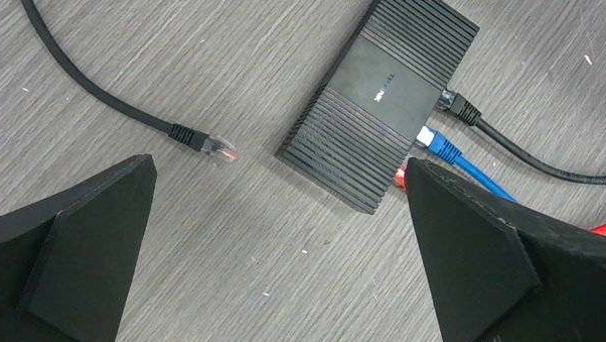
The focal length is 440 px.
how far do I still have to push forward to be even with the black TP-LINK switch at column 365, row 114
Looks like 8.5 centimetres.
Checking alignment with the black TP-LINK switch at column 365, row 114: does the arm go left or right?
I'd say right.
